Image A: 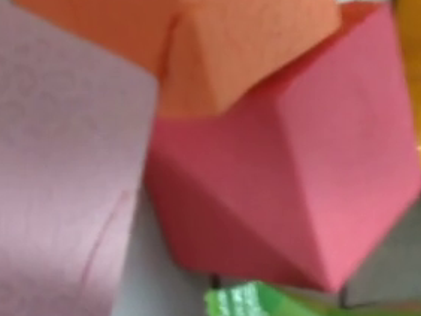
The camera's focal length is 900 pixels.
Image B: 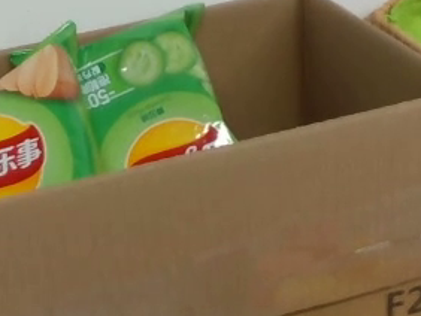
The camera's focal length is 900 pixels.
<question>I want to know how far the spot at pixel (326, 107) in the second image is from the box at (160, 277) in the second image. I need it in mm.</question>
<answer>229mm</answer>
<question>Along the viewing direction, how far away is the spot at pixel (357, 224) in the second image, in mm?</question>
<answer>497mm</answer>
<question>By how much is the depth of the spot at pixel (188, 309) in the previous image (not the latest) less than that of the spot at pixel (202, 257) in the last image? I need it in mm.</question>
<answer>290mm</answer>
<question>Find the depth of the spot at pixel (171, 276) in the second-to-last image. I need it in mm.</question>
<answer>179mm</answer>
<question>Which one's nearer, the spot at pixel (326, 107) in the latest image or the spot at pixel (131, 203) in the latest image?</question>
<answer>The spot at pixel (131, 203) in the latest image</answer>
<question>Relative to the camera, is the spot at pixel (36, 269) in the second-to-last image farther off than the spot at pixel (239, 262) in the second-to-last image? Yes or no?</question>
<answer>No</answer>
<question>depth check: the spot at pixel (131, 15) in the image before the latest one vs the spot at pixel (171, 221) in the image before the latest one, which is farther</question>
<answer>The spot at pixel (171, 221) in the image before the latest one</answer>
